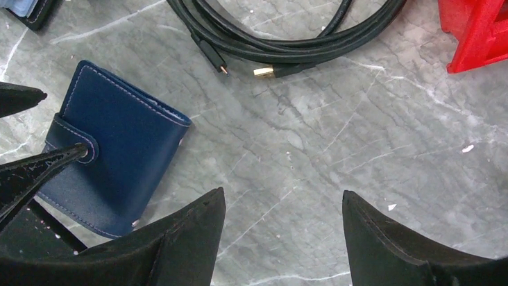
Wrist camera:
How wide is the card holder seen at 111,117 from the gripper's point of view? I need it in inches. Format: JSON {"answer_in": 3.0}
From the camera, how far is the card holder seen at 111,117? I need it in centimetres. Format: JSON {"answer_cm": 19.4}
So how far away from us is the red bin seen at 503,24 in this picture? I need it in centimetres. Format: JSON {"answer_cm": 14.7}
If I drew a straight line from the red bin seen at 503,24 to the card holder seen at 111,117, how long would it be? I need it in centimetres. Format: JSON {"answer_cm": 23.0}
